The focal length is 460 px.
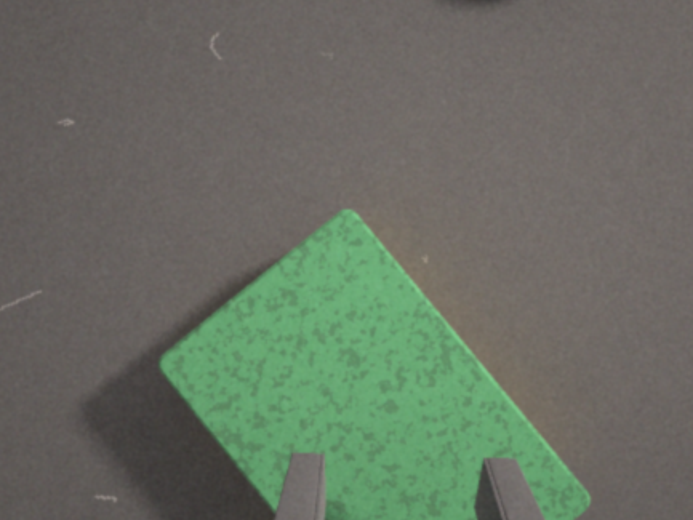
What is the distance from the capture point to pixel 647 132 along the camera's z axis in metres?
0.150

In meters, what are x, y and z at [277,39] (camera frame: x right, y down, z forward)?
(-0.022, -0.070, 0.154)

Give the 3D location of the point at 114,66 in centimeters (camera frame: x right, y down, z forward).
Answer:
(-7.4, -6.1, 15.3)

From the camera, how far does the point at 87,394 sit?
14.0 cm

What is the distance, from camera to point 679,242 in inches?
5.72

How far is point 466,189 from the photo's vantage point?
0.484 ft

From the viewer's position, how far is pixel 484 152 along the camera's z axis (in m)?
0.149

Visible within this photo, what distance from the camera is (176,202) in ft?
0.483

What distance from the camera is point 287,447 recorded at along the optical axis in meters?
0.113

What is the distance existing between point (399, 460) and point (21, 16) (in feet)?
0.584

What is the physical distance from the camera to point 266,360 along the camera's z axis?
0.116m
